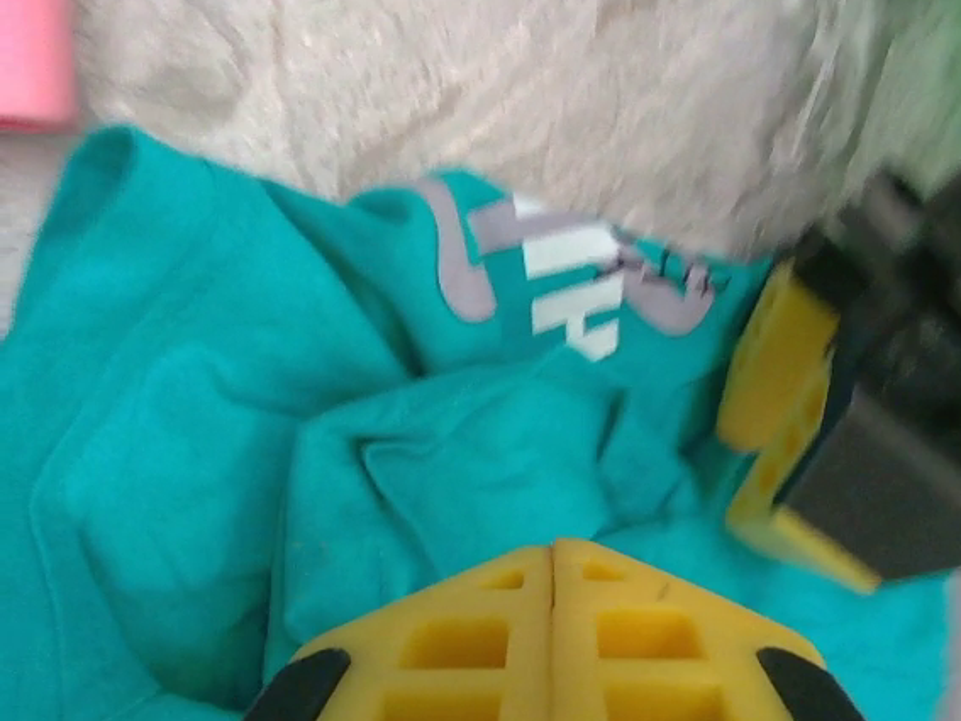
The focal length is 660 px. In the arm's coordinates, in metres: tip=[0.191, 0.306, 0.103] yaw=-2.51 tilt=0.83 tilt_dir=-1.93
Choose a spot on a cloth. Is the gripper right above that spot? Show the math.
Cloth: pixel (231, 477)
Where the gripper would land: (360, 493)
Gap right in the image ≈ -0.021 m
Gap up in the image ≈ 0.005 m
Image right, in the arm's axes = (cos(yaw), sin(yaw)) = (cos(-2.51), sin(-2.51)) = (-0.807, -0.590)
Image up, in the arm's axes = (-sin(yaw), cos(yaw)) = (0.590, -0.807)
Move = gap right * image right + gap up * image up = -0.021 * (-0.807, -0.590) + 0.005 * (0.590, -0.807) = (0.020, 0.008) m
Goal = tip + move = (0.191, 0.306) + (0.020, 0.008) = (0.211, 0.314) m
Length of the move = sqrt(0.020^2 + 0.008^2) = 0.022 m
Lined up (within 0.02 m)? 0.022 >= 0.02, so no
